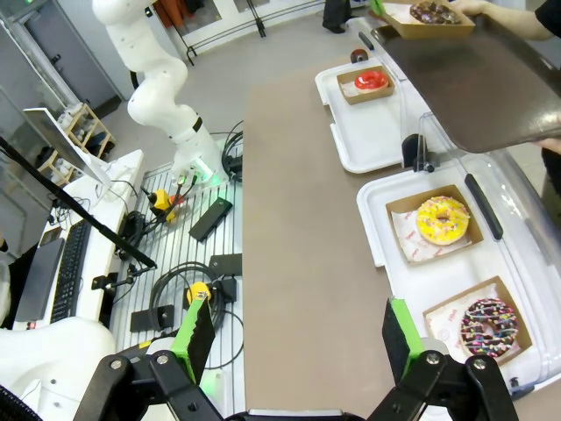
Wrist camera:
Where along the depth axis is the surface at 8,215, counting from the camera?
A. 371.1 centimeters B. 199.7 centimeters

B

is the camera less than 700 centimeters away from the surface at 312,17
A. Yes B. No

A

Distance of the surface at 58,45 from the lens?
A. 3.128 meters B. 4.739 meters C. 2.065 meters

A

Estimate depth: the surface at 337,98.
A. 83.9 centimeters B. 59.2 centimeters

A

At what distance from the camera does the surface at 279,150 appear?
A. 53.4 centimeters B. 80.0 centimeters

B

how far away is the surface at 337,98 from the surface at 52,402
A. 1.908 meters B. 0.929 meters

B

